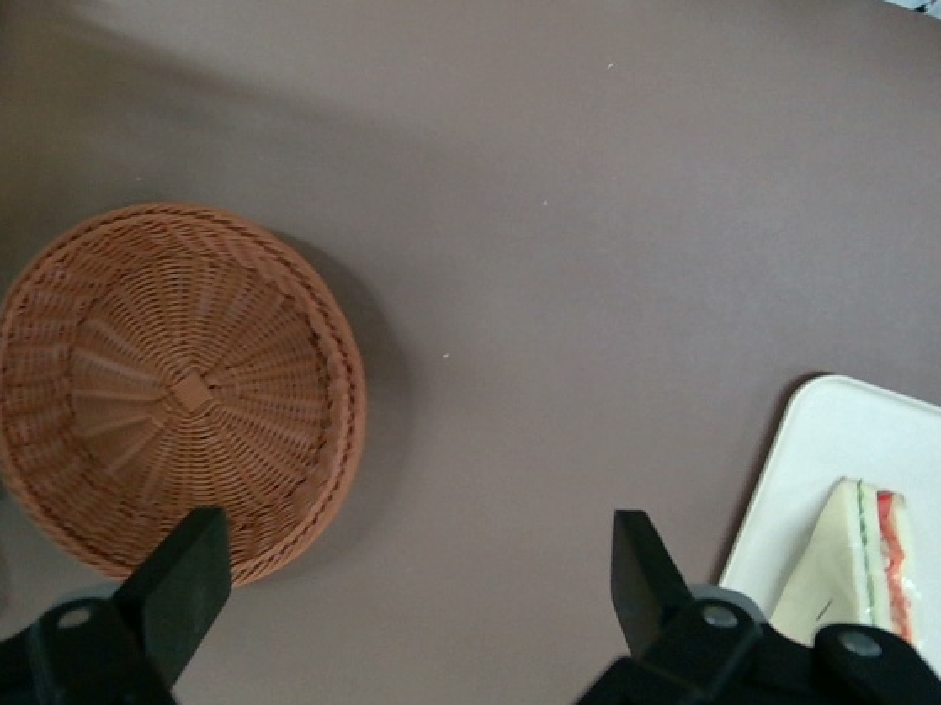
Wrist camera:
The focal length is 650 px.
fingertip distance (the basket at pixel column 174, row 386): 41.9 centimetres
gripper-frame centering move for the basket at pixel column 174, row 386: left 22.4 centimetres / down 6.6 centimetres
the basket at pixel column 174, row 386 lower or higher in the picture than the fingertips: higher
